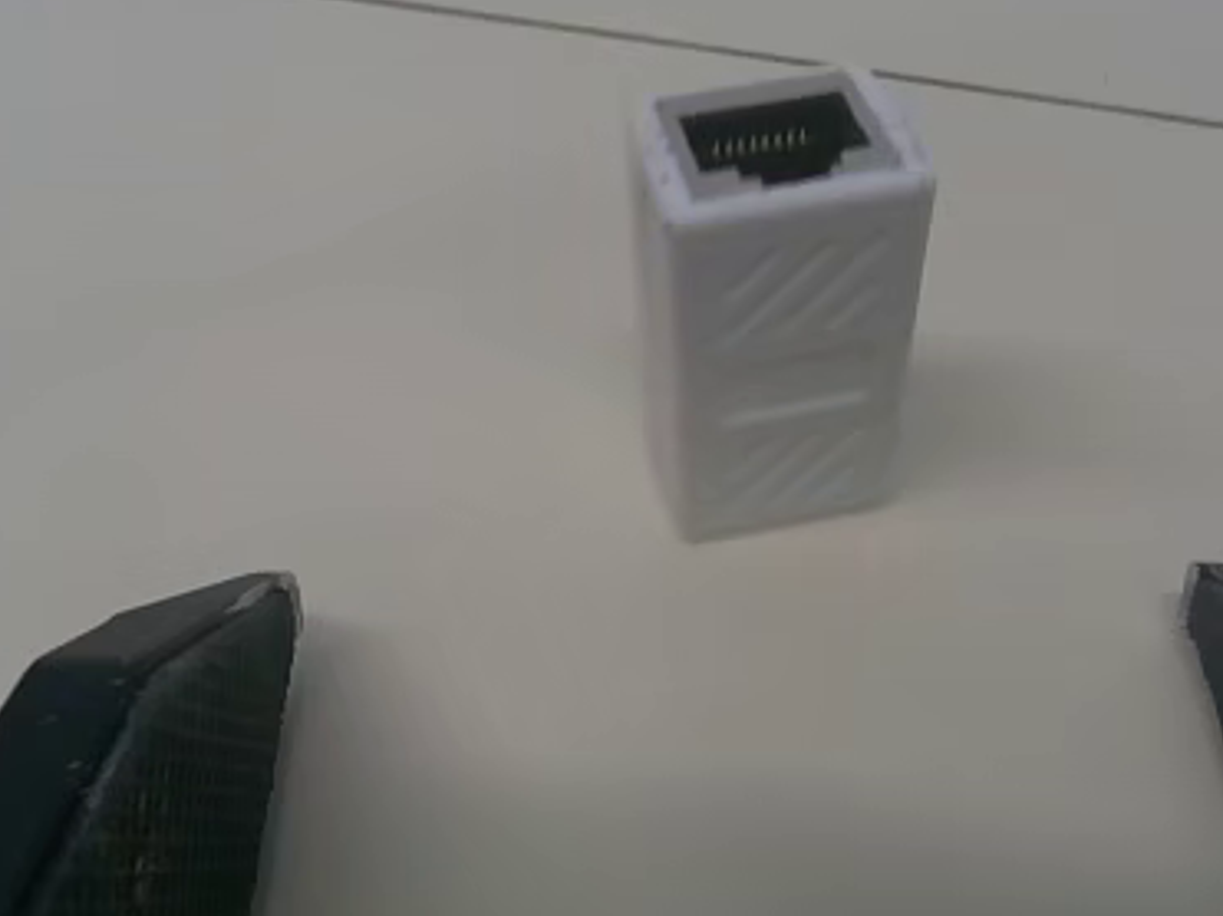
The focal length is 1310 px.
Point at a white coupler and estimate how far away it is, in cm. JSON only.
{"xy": [782, 298], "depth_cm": 9.5}
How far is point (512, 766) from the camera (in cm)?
10.1
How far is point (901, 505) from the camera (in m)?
0.12
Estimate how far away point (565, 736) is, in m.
0.10
